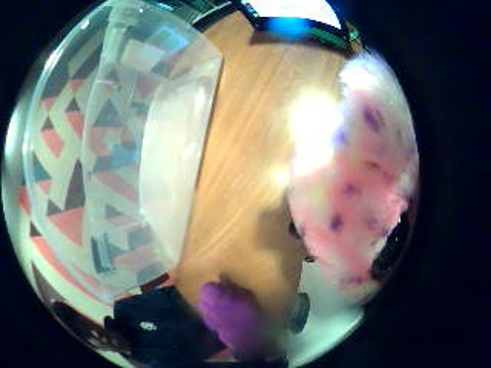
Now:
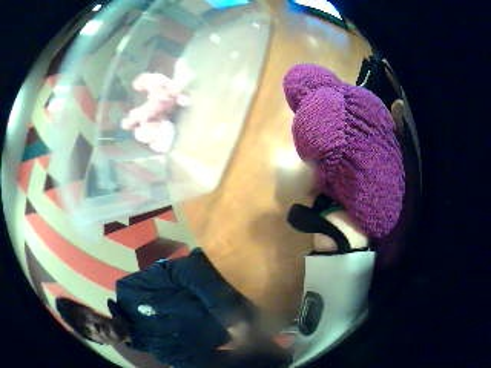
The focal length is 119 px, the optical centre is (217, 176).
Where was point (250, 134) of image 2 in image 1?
[190, 244]
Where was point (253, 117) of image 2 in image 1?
[191, 233]
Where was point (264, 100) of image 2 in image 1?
[196, 224]
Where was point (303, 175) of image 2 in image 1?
[220, 282]
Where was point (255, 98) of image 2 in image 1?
[191, 219]
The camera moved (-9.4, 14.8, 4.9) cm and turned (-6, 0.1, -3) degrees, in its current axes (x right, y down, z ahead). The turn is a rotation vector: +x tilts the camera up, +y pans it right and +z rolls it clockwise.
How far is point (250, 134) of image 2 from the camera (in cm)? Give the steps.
Match in image 1: (190, 244)
Lens distortion: too large to triangulate
Depth ≈ 14.4 cm
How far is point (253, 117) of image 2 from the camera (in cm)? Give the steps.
Match in image 1: (191, 233)
Lens distortion: too large to triangulate
Depth ≈ 13.9 cm
